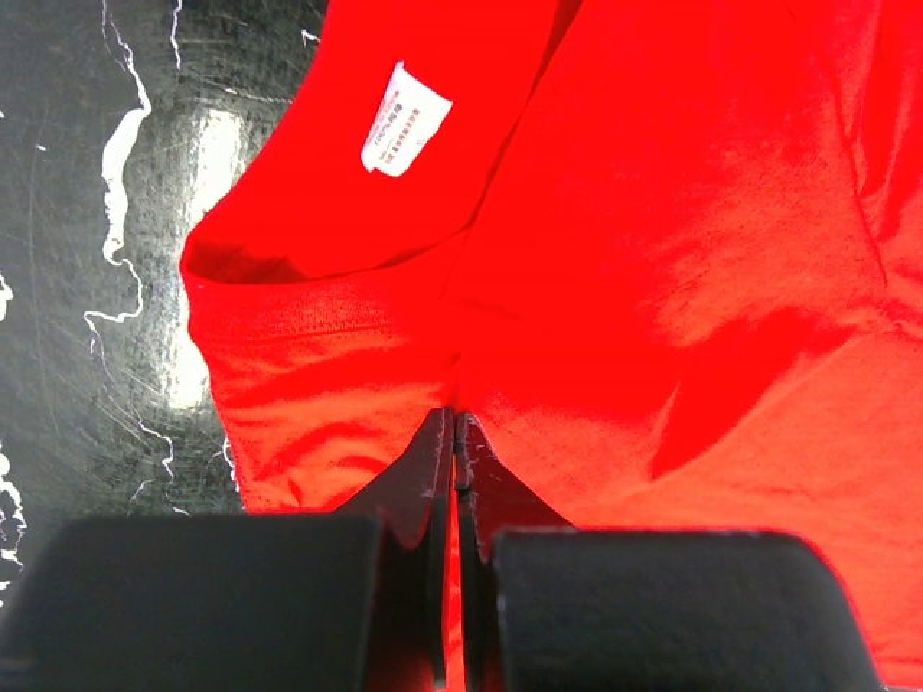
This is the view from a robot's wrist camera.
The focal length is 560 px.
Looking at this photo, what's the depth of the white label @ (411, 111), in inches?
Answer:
Approx. 5.8 inches
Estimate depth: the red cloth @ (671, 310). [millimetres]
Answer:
Approx. 227 millimetres
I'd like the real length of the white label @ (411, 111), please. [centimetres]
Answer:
Approx. 2.5 centimetres
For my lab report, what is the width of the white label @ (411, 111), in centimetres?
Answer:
Approx. 1.5 centimetres
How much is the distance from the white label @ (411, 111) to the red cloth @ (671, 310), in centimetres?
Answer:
Approx. 13.4 centimetres
